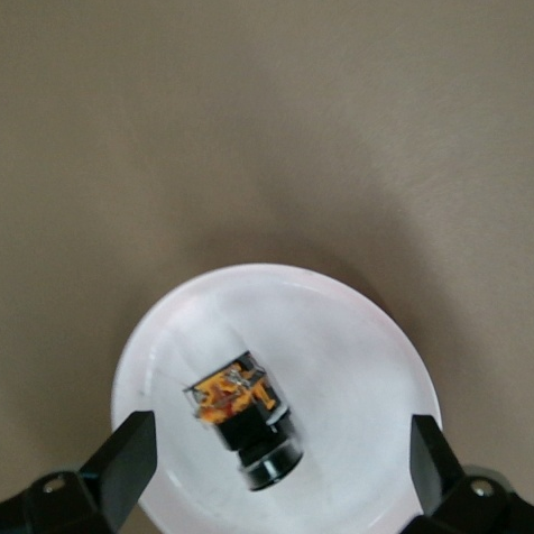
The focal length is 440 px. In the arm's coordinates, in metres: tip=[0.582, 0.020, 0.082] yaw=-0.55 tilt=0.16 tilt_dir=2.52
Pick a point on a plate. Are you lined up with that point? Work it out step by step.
Plate: at (335, 332)
Spot straight below the gripper: (316, 360)
Offset right in the picture ~ 0.010 m
Offset up in the picture ~ 0.016 m
Picture right, in the arm's axes = (cos(yaw), sin(yaw)) = (cos(-0.55), sin(-0.55)) = (0.853, -0.523)
Picture up, in the arm's axes = (-sin(yaw), cos(yaw)) = (0.523, 0.853)
Move = offset right * picture right + offset up * picture up = 0.010 * (0.853, -0.523) + 0.016 * (0.523, 0.853) = (0.017, 0.008) m
Target = tip + move = (0.582, 0.020) + (0.017, 0.008) = (0.599, 0.028) m
Distance to move = sqrt(0.017**2 + 0.008**2) = 0.019 m
Lined up (within 0.02 m)? 0.019 < 0.02, so yes
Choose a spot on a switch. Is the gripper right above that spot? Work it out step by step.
Switch: at (245, 417)
Spot straight below the gripper: (316, 360)
Offset right in the picture ~ -0.034 m
Offset up in the picture ~ -0.025 m
Picture right, in the arm's axes = (cos(yaw), sin(yaw)) = (cos(-0.55), sin(-0.55)) = (0.853, -0.523)
Picture up, in the arm's axes = (-sin(yaw), cos(yaw)) = (0.523, 0.853)
Move = offset right * picture right + offset up * picture up = -0.034 * (0.853, -0.523) + (-0.025) * (0.523, 0.853) = (-0.042, -0.004) m
Target = tip + move = (0.582, 0.020) + (-0.042, -0.004) = (0.540, 0.016) m
Distance to move = sqrt((-0.042)**2 + (-0.004)**2) = 0.042 m
Lined up (within 0.02 m)? 0.042 >= 0.02, so no
